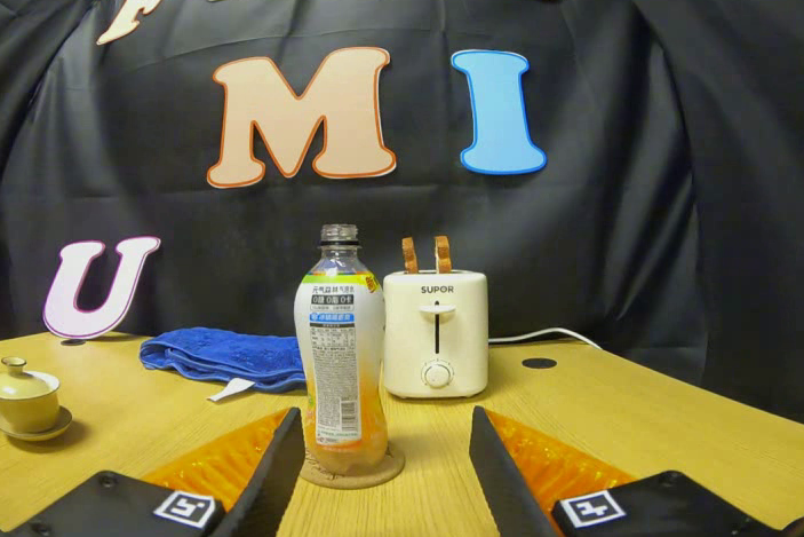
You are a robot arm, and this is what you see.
The width across the bottle near x=340, y=295 works out to 6 centimeters.
Along the camera's viewing axis, the small round cork-coloured coaster near x=340, y=481 is 24 centimeters out.
The bottle near x=340, y=295 lies at roughly 22 centimeters from the camera.
